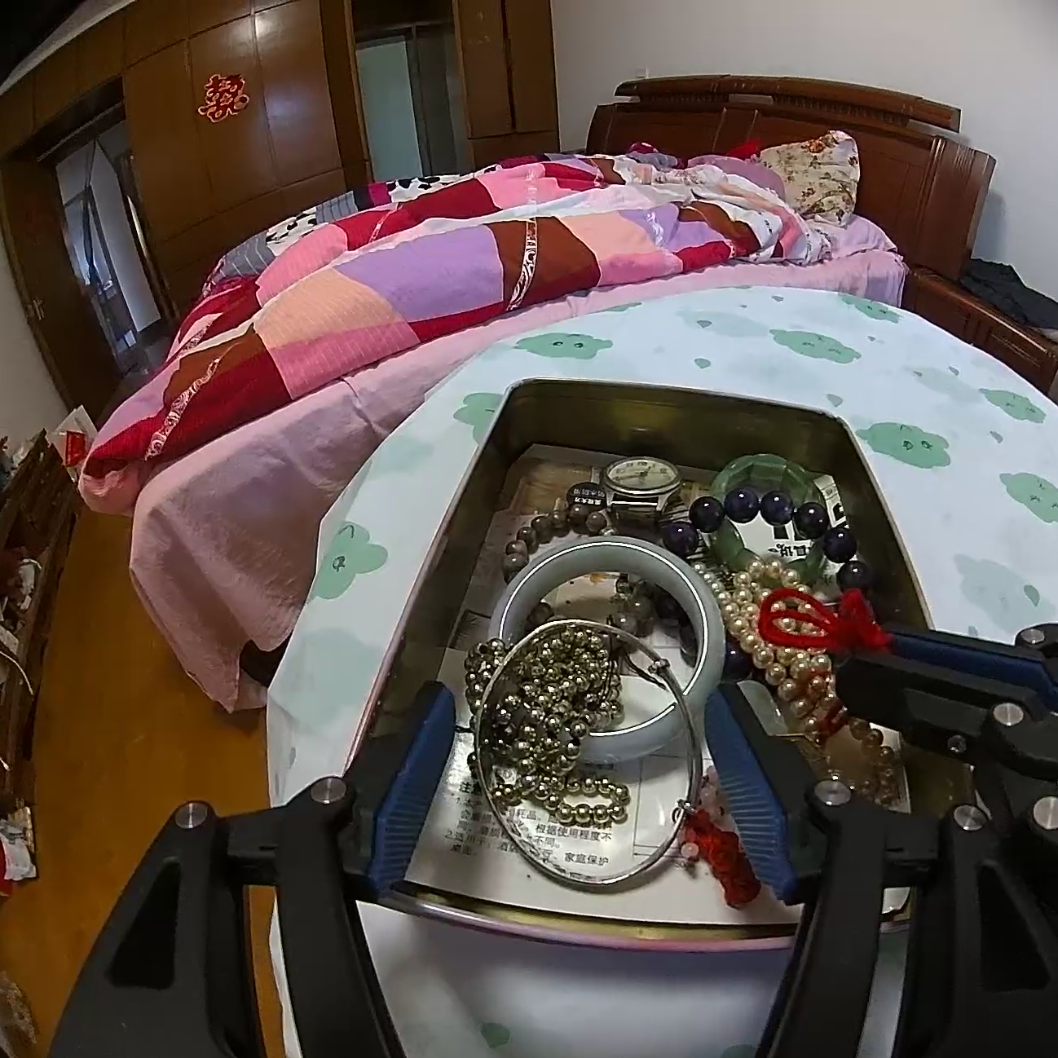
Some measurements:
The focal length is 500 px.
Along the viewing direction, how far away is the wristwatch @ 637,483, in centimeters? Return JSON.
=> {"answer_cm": 20.1}
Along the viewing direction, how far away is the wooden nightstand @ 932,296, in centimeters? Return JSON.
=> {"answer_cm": 101.8}
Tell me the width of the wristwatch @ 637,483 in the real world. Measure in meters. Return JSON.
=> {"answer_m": 0.029}
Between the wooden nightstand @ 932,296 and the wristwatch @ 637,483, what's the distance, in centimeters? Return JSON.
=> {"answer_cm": 147.9}
